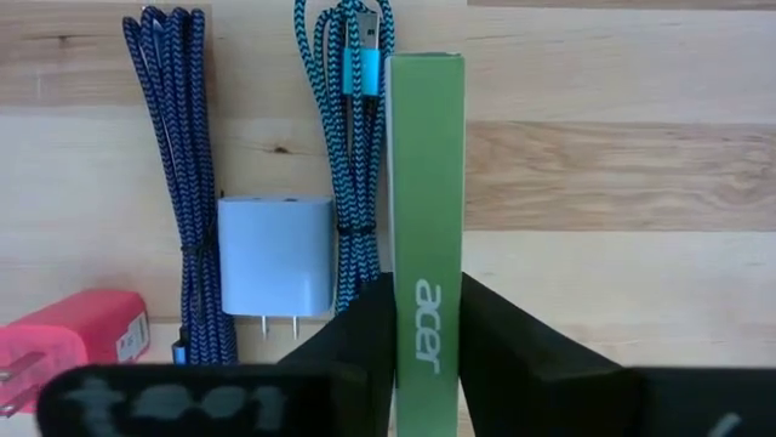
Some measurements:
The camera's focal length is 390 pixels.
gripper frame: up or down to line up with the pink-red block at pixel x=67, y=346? down
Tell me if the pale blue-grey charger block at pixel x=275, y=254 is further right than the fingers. no
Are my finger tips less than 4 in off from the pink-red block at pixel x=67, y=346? no
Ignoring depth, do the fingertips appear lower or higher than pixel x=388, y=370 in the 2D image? higher
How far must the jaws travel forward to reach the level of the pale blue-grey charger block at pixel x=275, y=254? 3.5 cm
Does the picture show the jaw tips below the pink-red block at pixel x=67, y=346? no
